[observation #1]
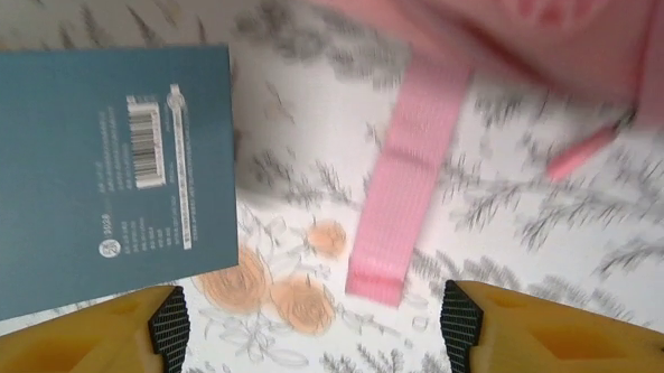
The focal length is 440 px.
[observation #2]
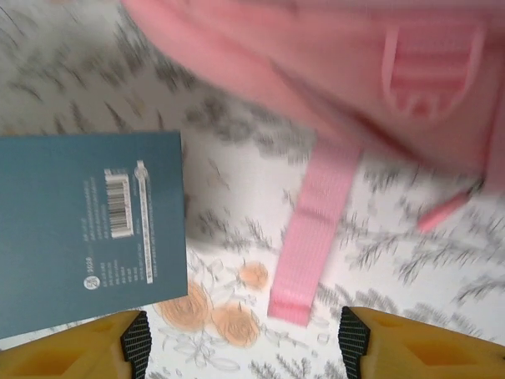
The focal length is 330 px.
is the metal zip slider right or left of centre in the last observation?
right
